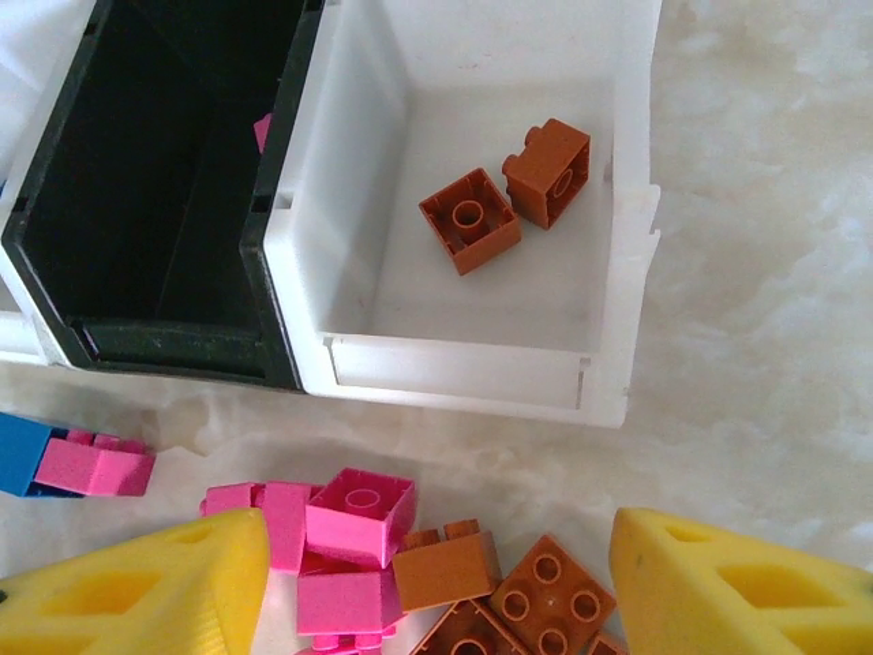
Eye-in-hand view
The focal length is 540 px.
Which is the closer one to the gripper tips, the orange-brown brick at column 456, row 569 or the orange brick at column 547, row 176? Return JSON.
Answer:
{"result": "orange-brown brick"}
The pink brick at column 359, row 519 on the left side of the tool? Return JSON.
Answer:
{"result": true}
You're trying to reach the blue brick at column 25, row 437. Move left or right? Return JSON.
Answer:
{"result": "left"}
